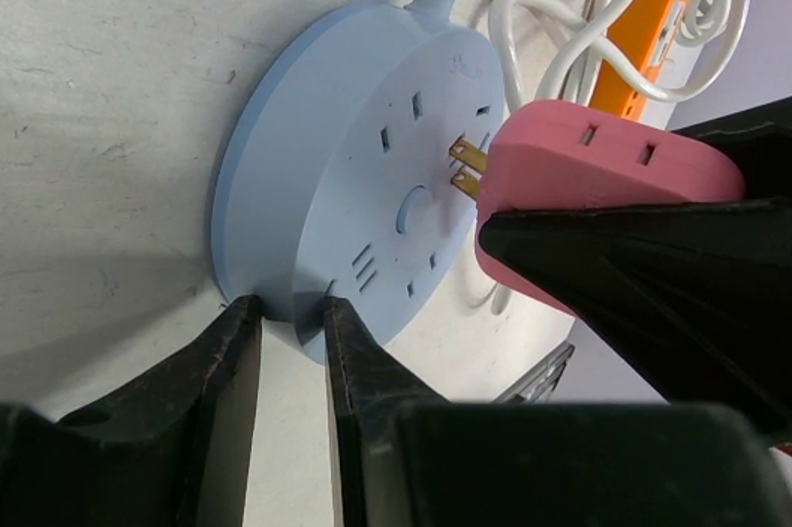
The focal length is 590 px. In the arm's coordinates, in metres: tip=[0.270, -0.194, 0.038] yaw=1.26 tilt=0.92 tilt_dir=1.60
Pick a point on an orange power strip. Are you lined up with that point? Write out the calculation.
Orange power strip: at (644, 32)
Going straight down, the gripper lands at: (290, 309)
Gap right in the picture ≈ 0.260 m
Gap up in the picture ≈ 0.014 m
Picture right, in the arm's axes = (cos(yaw), sin(yaw)) = (cos(1.26), sin(1.26)) = (0.306, 0.952)
Picture up, in the arm's axes = (-sin(yaw), cos(yaw)) = (-0.952, 0.306)
Move = gap right × picture right + gap up × picture up = 0.260 × (0.306, 0.952) + 0.014 × (-0.952, 0.306) = (0.066, 0.252) m
New position = tip + move = (0.270, -0.194) + (0.066, 0.252) = (0.336, 0.058) m
Distance to move = √(0.066² + 0.252²) = 0.260 m
Lined up (within 0.02 m)? 0.260 ≥ 0.02, so no
